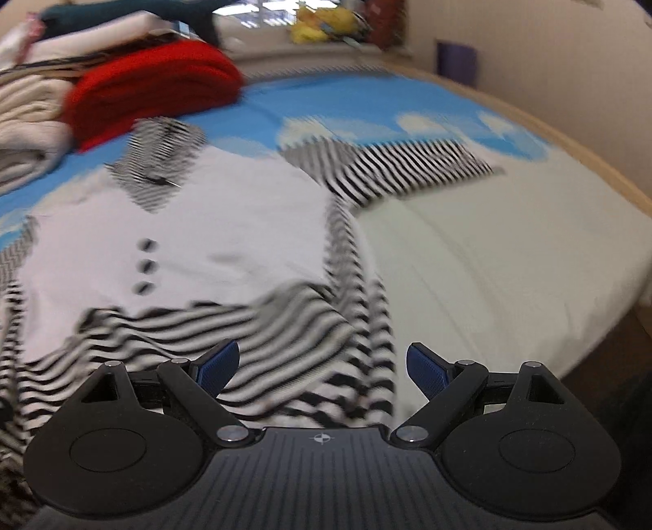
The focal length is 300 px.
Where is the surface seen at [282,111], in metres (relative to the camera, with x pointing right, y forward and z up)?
(-0.110, 0.731, 0.433)

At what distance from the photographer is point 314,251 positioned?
1.062ft

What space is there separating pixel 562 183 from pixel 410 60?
1291 mm

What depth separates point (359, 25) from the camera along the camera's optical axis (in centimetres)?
122.0

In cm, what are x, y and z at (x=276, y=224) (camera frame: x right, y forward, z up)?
(-5.6, 36.2, 6.0)

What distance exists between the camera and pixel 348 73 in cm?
118.4

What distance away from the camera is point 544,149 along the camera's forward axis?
2.009 feet

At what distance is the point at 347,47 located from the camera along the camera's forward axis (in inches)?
47.99

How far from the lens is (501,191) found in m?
0.43

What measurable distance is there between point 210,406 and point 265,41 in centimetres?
166.5

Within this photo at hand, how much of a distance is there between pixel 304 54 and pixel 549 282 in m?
1.44

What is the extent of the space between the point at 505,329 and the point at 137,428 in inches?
11.44

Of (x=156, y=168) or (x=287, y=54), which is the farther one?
(x=287, y=54)

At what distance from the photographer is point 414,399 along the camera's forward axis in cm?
20.4

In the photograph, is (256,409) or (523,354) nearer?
(256,409)

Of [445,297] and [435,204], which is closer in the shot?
[445,297]

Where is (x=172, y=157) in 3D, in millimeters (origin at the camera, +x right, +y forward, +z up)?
(-292, 511, 225)

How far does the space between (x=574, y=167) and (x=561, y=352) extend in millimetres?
631

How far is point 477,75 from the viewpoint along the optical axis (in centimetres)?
115.9

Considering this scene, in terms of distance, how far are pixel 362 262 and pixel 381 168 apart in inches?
9.44

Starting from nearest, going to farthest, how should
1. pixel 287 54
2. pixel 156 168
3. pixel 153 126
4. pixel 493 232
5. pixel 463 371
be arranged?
pixel 463 371
pixel 493 232
pixel 156 168
pixel 153 126
pixel 287 54

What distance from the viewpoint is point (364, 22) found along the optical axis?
1.23 m

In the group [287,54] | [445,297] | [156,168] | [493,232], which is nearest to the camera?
[445,297]
